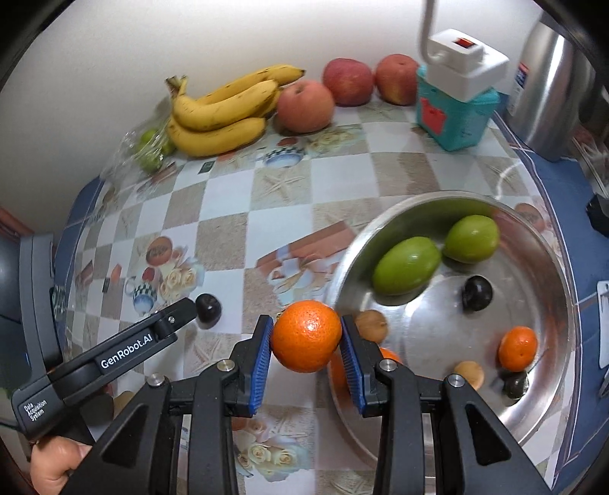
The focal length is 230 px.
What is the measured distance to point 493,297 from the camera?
0.498ft

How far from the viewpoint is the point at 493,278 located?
0.514 ft

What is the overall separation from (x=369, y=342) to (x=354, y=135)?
0.788 feet

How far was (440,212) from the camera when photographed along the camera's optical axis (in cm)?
16.6

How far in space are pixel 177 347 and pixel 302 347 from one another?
17.6 centimetres

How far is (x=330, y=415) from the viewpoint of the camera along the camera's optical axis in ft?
0.505

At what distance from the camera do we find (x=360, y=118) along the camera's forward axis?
0.838 ft

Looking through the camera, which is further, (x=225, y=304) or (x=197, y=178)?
(x=197, y=178)

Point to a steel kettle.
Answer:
[548,88]

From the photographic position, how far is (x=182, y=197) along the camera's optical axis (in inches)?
10.71

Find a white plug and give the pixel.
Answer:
(469, 68)

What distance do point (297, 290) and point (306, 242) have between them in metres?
0.044

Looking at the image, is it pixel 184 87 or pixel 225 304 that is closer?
pixel 225 304

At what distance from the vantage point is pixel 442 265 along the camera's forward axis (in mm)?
175

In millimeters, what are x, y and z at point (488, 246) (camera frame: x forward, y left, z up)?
(142, -146, 12)

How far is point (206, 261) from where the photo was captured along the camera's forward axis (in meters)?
0.229

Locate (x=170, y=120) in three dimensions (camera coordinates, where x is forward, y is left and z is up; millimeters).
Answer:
(270, 205, 220)

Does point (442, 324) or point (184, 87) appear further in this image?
point (184, 87)

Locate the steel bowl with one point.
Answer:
[548,403]

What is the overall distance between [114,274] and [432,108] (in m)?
0.472
